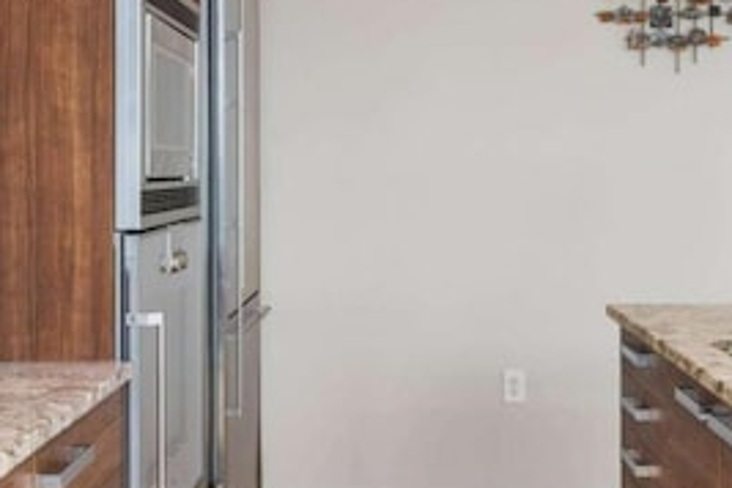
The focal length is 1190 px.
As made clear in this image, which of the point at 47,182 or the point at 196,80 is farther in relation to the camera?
the point at 196,80

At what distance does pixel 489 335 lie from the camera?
418cm

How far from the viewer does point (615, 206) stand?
13.6ft

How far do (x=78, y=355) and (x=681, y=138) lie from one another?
256 cm

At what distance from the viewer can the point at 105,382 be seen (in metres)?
2.07

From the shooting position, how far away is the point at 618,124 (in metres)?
4.12

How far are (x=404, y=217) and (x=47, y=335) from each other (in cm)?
207

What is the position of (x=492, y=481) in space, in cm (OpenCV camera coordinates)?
(45, 83, 421)

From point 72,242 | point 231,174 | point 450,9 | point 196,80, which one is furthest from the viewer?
point 450,9

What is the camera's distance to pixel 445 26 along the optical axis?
13.5ft

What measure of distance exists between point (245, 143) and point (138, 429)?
1.60 metres

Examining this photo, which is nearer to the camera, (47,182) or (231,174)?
(47,182)

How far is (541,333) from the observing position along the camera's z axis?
13.7ft

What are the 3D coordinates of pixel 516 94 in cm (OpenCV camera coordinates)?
(53, -53, 413)

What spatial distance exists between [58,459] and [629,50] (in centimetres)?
285

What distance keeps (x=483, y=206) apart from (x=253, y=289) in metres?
0.88

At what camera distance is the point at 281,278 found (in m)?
4.18

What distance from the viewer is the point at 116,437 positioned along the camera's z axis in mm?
2186

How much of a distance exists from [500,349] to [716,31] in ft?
4.44

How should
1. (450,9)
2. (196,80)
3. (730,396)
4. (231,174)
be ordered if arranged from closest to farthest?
1. (730,396)
2. (196,80)
3. (231,174)
4. (450,9)

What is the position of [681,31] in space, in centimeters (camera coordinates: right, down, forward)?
(111, -75, 409)

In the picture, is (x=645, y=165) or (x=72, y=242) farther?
(x=645, y=165)

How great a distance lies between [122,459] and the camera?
222cm
